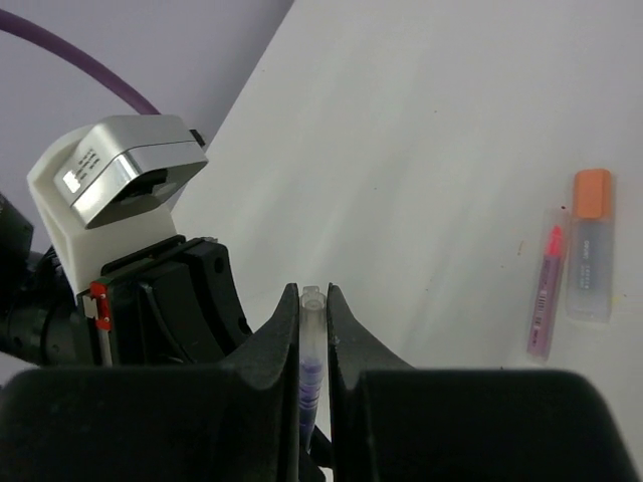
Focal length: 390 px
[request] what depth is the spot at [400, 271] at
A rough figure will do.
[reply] Roughly 0.37 m.
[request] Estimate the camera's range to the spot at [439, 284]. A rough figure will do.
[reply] Roughly 0.34 m.
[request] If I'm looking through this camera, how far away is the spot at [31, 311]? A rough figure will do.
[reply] Roughly 0.18 m.
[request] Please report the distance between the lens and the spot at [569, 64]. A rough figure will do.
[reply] Roughly 0.36 m.
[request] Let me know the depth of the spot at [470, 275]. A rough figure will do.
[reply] Roughly 0.33 m.
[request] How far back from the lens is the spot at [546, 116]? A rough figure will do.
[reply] Roughly 0.35 m.
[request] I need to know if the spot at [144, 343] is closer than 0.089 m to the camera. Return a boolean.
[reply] False
